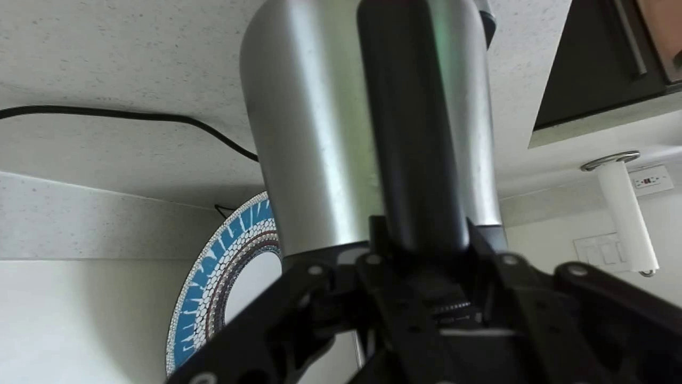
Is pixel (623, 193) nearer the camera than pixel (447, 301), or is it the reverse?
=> The closer one is pixel (447, 301).
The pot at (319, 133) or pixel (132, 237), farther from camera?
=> Pixel (132, 237) is the more distant one.
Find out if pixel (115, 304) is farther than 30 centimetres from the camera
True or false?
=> True
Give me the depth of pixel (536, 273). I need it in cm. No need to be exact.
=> Roughly 12 centimetres from the viewpoint.
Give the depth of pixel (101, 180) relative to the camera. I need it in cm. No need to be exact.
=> It's 54 centimetres away.
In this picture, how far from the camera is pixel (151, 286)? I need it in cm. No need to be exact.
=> Its depth is about 63 centimetres.
